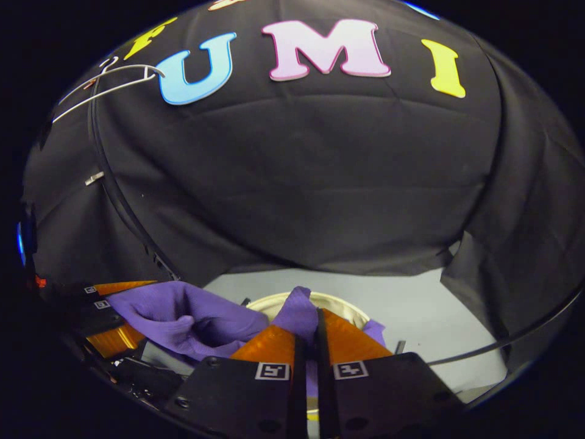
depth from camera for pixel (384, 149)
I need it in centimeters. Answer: approximately 50.5 cm
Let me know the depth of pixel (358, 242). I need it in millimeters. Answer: approximately 813 mm
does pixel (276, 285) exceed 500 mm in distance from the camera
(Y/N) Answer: Y
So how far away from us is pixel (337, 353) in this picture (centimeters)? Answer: approximately 7.4 cm
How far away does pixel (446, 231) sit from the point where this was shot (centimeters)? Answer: approximately 72.8 cm
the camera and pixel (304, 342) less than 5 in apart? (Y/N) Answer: Y
